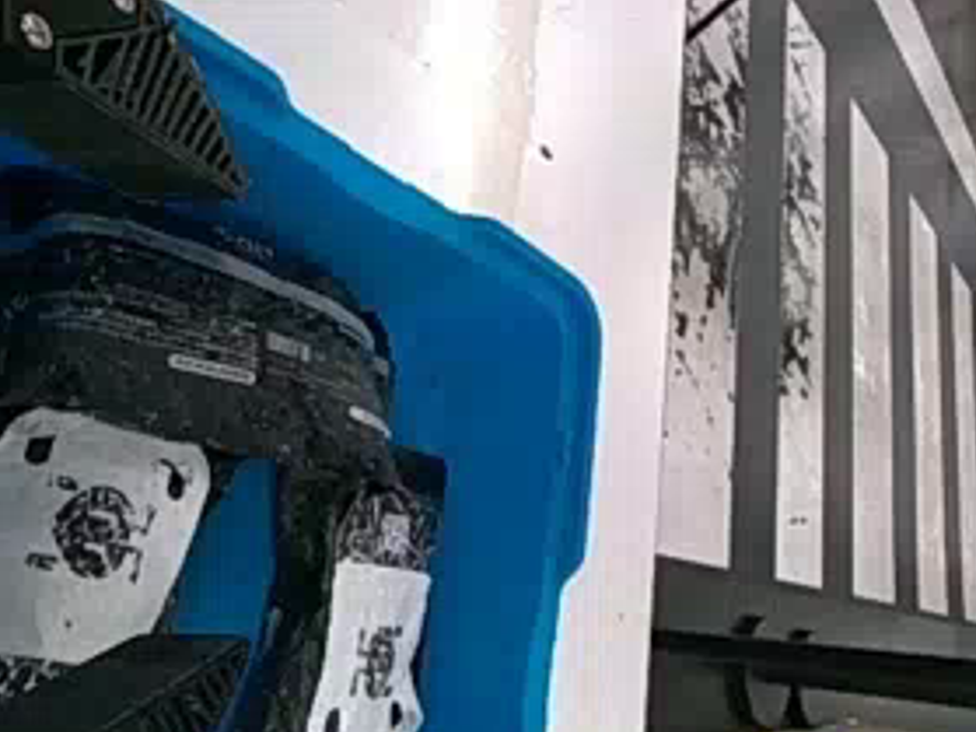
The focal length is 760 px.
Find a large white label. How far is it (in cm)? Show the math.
Location: (89, 499)
Edge pixels: (39, 658), (109, 430)
Size in the image = √((109 - 39)² + (658 - 430)²) = 239 px
Real size ≈ 5.9 cm
Depth = focal length · real size / size in the image = 760 · 5.9 / 239 = 18.8 cm
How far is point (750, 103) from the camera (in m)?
2.574
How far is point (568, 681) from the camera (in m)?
0.410
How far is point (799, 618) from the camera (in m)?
2.496
